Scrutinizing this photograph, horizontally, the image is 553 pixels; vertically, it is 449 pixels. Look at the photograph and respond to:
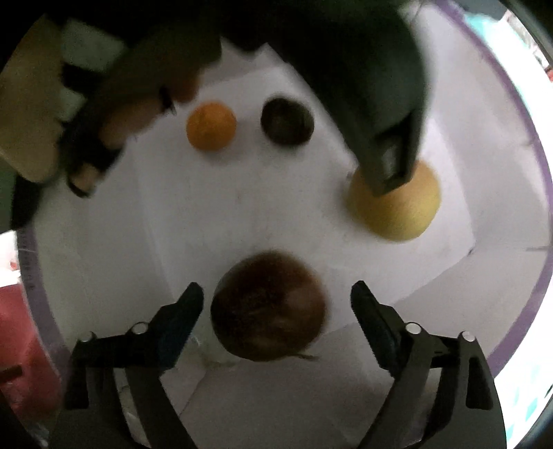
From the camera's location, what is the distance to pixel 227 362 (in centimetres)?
16.5

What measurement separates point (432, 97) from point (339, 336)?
0.809 feet

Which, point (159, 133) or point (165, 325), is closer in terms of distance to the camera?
point (165, 325)

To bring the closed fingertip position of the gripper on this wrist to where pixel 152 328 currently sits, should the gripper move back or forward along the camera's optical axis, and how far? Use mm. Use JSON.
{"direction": "back", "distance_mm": 61}

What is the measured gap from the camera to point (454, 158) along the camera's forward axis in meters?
0.153

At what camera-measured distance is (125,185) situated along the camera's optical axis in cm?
16.3

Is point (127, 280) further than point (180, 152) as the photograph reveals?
No

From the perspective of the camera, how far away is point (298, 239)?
17.6 cm

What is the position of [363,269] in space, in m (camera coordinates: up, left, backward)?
(-0.035, -0.076, -0.174)

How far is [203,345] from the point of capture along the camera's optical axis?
16.9 cm

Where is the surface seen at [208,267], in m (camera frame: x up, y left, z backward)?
(-0.032, 0.059, -0.175)

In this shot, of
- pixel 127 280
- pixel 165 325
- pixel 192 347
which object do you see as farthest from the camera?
pixel 192 347

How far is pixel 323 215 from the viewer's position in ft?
0.578

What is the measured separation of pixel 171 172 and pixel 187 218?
48mm

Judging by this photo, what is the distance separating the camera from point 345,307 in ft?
0.569

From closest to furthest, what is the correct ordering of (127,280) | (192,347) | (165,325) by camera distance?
(165,325) → (127,280) → (192,347)

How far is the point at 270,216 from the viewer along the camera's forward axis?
17.7 centimetres

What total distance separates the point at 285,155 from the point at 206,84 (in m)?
0.110

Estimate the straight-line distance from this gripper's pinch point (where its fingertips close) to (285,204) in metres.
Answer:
0.075

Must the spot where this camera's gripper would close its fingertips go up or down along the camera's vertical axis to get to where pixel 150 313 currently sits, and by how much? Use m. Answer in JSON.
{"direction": "down", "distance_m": 0.032}

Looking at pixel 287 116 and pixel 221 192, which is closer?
pixel 287 116

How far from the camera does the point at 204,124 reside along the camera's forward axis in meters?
0.143

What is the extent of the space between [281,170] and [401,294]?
0.161m

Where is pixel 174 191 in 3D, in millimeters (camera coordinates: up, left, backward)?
(35, 94, -179)

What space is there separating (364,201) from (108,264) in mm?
189

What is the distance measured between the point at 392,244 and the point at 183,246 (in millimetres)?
187

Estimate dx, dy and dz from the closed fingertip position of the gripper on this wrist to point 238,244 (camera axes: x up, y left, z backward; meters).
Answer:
(0.025, 0.033, -0.047)
